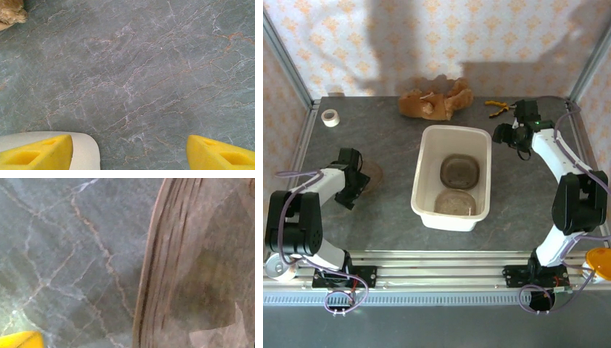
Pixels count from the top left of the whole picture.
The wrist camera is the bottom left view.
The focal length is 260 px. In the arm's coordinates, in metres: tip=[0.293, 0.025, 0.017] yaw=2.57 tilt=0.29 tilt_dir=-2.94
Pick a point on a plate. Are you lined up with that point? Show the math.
Plate: pixel (251, 223)
Spot straight below the gripper: (141, 335)
Offset right in the image ≈ 0.042 m
Offset up in the image ≈ 0.041 m
Image right, in the arm's axes = (cos(yaw), sin(yaw)) = (cos(2.57), sin(2.57)) = (-0.841, 0.541)
Image up, in the arm's axes = (-sin(yaw), cos(yaw)) = (-0.541, -0.841)
Move = offset right × image right + offset up × image up = 0.042 × (-0.841, 0.541) + 0.041 × (-0.541, -0.841) = (-0.058, -0.012) m
New position = tip + move = (0.293, 0.025) + (-0.058, -0.012) = (0.235, 0.013) m
Distance to move = √((-0.058)² + (-0.012)²) = 0.059 m
Lined up (within 0.02 m)? 0.059 ≥ 0.02, so no
